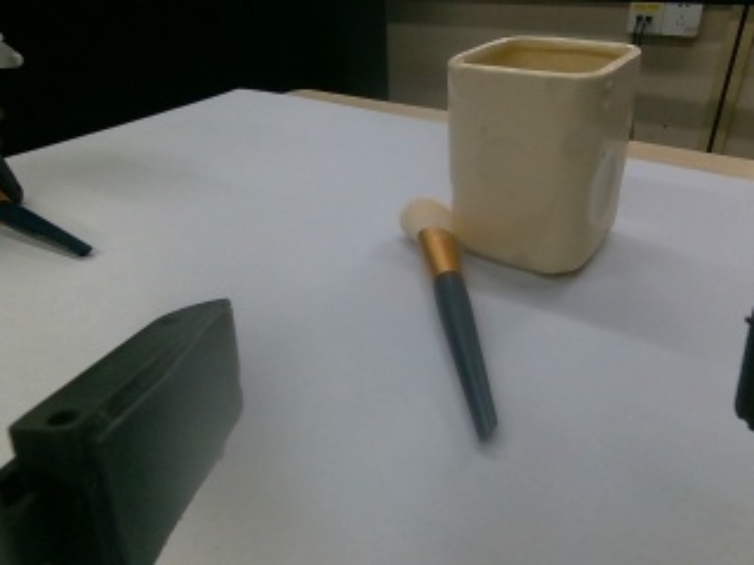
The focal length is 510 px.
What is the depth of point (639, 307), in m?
0.259
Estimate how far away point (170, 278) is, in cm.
30.1
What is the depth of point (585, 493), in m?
0.176
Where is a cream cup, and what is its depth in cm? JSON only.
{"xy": [543, 154], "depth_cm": 24.0}
